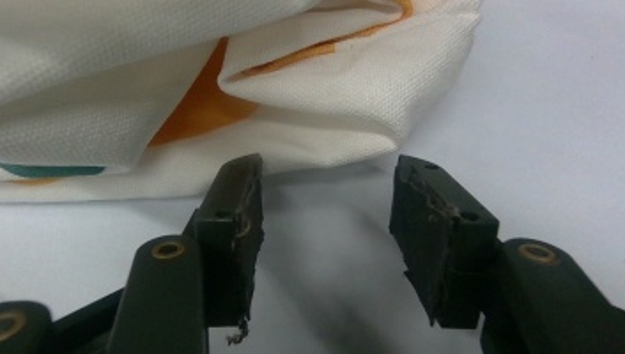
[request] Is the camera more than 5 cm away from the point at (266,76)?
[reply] Yep
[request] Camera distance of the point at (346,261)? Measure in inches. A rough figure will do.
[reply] 5 in
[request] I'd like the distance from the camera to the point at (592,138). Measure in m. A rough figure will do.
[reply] 0.14 m
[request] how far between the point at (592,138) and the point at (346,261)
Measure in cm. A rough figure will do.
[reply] 10 cm
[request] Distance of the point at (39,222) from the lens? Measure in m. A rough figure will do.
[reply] 0.12 m
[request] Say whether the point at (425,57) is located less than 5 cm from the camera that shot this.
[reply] Nope
